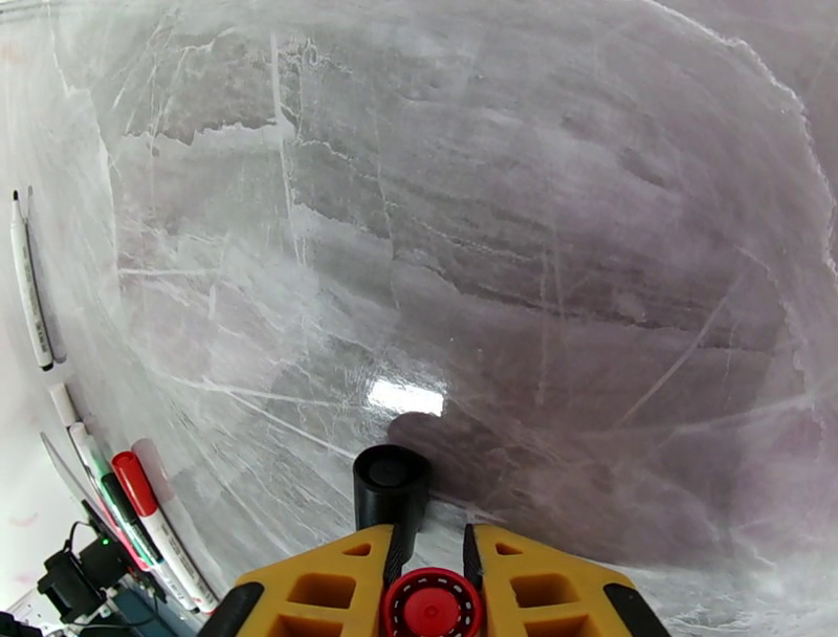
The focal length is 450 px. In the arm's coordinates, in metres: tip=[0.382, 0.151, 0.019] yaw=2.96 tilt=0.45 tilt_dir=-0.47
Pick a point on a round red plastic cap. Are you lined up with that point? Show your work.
Round red plastic cap: at (431, 606)
Spot straight below the gripper: (458, 513)
Error right in the picture ~ 0.009 m, ignoring height (the point only appears left of the landing spot because of the viewpoint)
Error up in the picture ~ 0.012 m, ignoring height (the point only appears below the landing spot because of the viewpoint)
Picture right, in the arm's axes = (cos(yaw), sin(yaw)) = (cos(2.96), sin(2.96)) = (-0.984, 0.181)
Picture up, in the arm's axes = (-sin(yaw), cos(yaw)) = (-0.181, -0.984)
Move = error right * picture right + error up * picture up = 0.009 * (-0.984, 0.181) + 0.012 * (-0.181, -0.984) = (-0.011, -0.010) m
Target = tip + move = (0.382, 0.151) + (-0.011, -0.010) = (0.371, 0.141) m
Distance to move = sqrt((-0.011)**2 + (-0.010)**2) = 0.015 m
Lined up (within 0.02 m)? 0.015 < 0.02, so yes
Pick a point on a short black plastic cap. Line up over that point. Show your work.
Short black plastic cap: at (391, 484)
Spot straight below the gripper: (458, 513)
Error right in the picture ~ -0.012 m
Error up in the picture ~ 0.014 m
Picture right, in the arm's axes = (cos(yaw), sin(yaw)) = (cos(2.96), sin(2.96)) = (-0.984, 0.181)
Picture up, in the arm's axes = (-sin(yaw), cos(yaw)) = (-0.181, -0.984)
Move = error right * picture right + error up * picture up = -0.012 * (-0.984, 0.181) + 0.014 * (-0.181, -0.984) = (0.009, -0.016) m
Target = tip + move = (0.382, 0.151) + (0.009, -0.016) = (0.391, 0.135) m
Distance to move = sqrt(0.009**2 + (-0.016)**2) = 0.018 m
Lined up before moving (within 0.02 m)? 0.018 < 0.02, so yes
